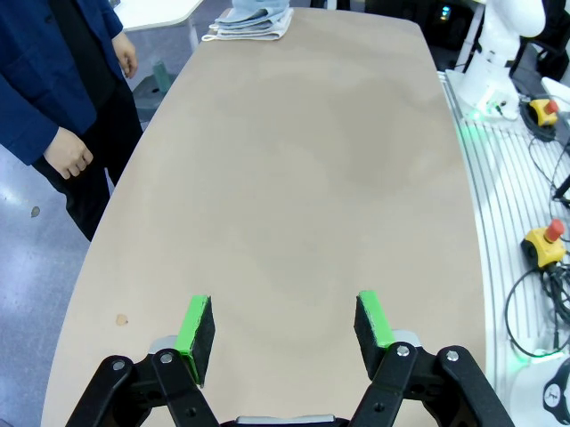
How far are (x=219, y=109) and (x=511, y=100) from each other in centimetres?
80.7

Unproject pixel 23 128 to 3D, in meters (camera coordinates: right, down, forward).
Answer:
(-0.493, -0.172, 0.452)

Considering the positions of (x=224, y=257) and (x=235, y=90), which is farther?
(x=235, y=90)

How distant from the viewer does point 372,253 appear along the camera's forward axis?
0.43 m

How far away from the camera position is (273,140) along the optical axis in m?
0.54

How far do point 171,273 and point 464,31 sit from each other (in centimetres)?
280.6

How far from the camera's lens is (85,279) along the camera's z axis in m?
0.42

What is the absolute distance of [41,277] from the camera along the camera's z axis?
1.34 m

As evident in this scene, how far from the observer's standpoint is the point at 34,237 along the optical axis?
1.47 metres

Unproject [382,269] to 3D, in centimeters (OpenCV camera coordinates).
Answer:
(13.3, 6.7, 42.0)

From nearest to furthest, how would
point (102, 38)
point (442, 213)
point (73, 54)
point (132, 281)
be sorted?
1. point (132, 281)
2. point (442, 213)
3. point (73, 54)
4. point (102, 38)

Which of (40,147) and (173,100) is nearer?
(40,147)

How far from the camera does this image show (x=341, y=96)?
601 millimetres

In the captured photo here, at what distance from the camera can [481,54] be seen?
667 millimetres

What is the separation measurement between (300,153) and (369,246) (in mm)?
194

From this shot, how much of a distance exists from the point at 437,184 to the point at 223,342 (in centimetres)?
40.5

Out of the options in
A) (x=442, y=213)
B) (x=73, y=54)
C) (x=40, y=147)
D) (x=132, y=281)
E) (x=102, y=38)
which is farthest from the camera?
(x=102, y=38)

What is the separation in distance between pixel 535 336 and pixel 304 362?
0.49 metres

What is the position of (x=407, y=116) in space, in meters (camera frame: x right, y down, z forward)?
(0.239, -0.200, 0.572)

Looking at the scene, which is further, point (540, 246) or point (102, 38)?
point (102, 38)

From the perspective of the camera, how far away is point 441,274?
0.41 metres

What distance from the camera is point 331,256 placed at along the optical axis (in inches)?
16.99

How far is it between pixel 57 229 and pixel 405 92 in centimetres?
178.4
